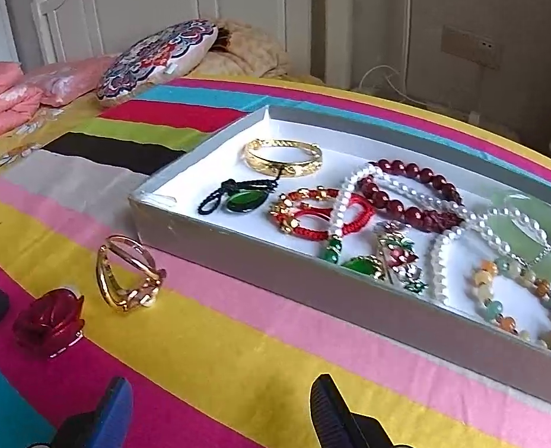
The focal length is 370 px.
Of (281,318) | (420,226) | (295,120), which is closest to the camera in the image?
(281,318)

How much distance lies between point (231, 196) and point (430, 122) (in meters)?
0.28

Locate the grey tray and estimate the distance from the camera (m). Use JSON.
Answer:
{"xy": [396, 310], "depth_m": 0.142}

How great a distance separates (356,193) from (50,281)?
0.20 meters

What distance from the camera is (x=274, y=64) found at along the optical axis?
1.04 m

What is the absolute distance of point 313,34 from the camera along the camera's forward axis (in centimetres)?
102.1

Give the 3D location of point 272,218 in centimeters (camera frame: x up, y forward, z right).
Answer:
(0.3, 22.2, -0.2)

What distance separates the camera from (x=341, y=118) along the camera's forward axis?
0.29m

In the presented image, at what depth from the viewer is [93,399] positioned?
0.13 meters

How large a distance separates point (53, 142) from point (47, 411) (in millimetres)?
343

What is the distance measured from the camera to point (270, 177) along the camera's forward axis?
0.26m

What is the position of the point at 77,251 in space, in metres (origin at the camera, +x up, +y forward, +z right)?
(-0.013, 0.202, -0.121)

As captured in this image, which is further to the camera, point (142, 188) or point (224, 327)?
point (142, 188)

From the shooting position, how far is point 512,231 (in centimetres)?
19.1

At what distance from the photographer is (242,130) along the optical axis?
0.28 metres

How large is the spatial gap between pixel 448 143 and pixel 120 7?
142.3cm

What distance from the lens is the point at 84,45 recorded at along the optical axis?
1409 mm

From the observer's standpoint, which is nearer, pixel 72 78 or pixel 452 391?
pixel 452 391
